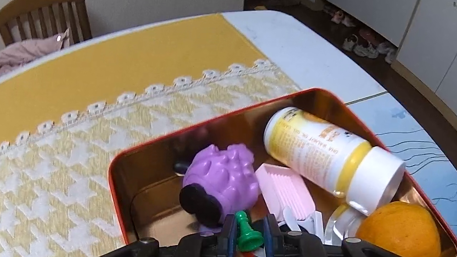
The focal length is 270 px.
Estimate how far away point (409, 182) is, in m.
0.17
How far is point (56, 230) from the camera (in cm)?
18.0
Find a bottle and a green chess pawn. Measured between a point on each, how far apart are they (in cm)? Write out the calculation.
Bottle: at (356, 171), depth: about 15.7 cm
Green chess pawn: at (251, 239), depth: about 14.4 cm
Difference across the image: about 7.5 cm
Depth difference = 15.7 - 14.4 = 1.3 cm
Distance = sqrt(difference across the image^2 + depth difference^2) = sqrt(7.5^2 + 1.3^2) = 7.6 cm
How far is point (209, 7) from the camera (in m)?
1.06
